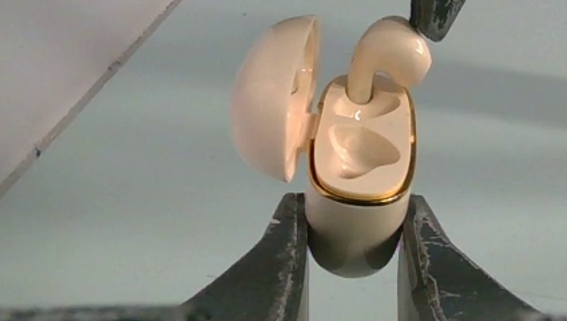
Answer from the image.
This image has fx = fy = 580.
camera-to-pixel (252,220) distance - 48.6 cm.
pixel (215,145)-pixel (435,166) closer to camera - Pixel (435,166).
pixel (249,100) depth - 11.9 cm.
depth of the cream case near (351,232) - 11.9 cm.
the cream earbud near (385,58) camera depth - 12.5 cm.
